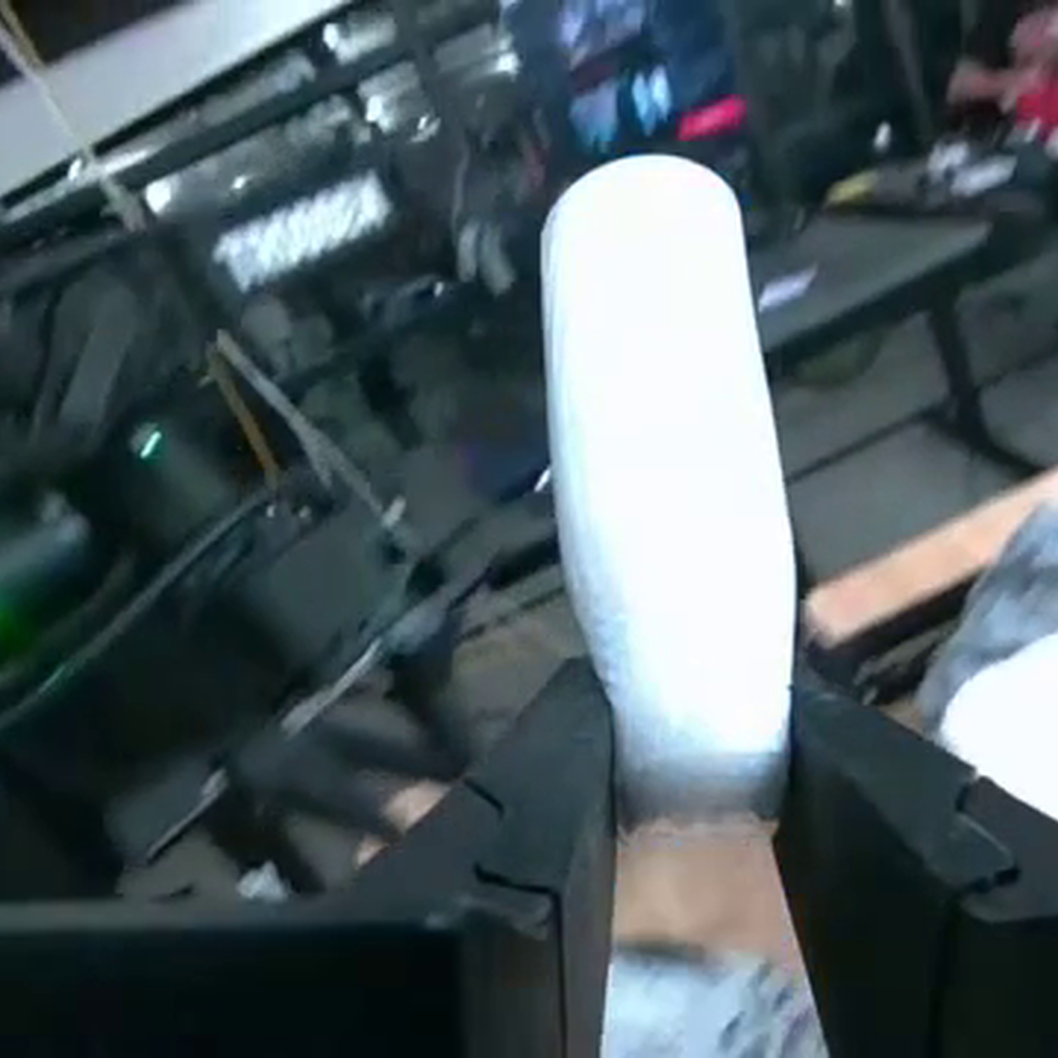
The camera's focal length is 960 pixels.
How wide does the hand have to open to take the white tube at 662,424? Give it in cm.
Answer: Approx. 2.5cm
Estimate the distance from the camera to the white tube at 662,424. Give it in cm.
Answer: Approx. 10.1cm
